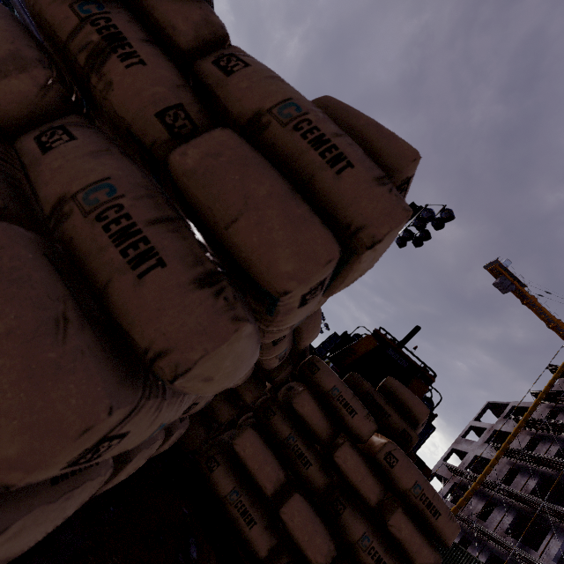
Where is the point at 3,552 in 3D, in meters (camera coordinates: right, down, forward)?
(-0.38, 0.36, 0.38)

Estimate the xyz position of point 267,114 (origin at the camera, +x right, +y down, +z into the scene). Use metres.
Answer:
(-0.03, -0.35, 0.58)

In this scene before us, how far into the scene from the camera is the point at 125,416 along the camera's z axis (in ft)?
1.28

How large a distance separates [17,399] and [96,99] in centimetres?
60

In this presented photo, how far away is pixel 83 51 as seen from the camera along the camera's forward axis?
23.0 inches

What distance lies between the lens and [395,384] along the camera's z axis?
6.94 feet

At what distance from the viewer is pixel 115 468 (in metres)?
0.72

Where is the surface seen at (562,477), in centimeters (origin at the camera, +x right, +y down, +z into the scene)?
(2327, 1618, 2338)

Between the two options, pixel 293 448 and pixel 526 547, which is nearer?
pixel 293 448

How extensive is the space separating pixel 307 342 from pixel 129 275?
1153mm

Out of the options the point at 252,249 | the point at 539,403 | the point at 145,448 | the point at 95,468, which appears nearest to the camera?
the point at 252,249

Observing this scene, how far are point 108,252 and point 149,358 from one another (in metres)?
0.18

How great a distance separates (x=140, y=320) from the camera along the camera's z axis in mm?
404

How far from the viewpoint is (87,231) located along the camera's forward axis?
45 cm

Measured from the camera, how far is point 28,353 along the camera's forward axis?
0.35m

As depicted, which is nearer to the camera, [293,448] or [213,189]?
[213,189]

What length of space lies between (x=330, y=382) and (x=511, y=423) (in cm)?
4292

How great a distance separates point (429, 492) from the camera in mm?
1635

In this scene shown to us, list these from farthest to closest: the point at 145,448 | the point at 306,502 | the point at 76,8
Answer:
the point at 306,502 > the point at 145,448 > the point at 76,8

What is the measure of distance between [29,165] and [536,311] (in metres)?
68.3

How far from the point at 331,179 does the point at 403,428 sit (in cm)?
194

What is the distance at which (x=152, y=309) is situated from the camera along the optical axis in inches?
15.9

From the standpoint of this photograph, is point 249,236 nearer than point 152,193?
Yes
